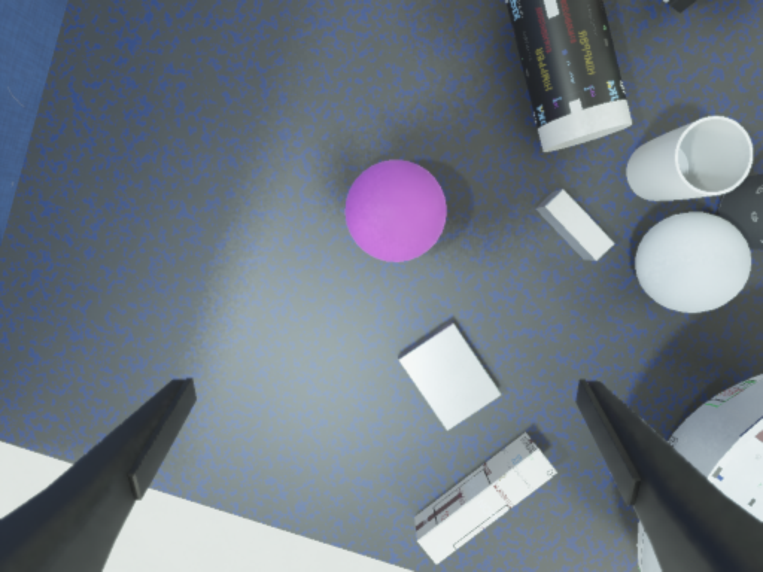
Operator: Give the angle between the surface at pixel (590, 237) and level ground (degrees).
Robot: 1°
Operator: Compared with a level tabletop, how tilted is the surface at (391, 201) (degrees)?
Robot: 10°
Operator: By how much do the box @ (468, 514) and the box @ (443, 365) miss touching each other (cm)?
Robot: 4 centimetres
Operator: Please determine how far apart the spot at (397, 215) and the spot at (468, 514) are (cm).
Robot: 21 centimetres
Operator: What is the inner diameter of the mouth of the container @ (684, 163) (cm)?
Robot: 4 centimetres
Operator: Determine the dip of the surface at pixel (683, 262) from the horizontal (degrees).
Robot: 37°
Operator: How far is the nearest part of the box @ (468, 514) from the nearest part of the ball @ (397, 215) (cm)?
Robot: 16 centimetres
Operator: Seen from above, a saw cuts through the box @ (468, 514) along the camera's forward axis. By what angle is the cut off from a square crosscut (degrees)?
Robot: 38°
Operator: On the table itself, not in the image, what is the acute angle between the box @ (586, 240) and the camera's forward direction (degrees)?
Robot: 44°
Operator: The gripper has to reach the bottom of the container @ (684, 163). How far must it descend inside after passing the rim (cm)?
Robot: 6 centimetres
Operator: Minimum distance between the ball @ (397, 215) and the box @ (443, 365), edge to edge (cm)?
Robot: 6 centimetres
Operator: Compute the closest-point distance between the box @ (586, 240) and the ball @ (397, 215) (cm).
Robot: 7 centimetres
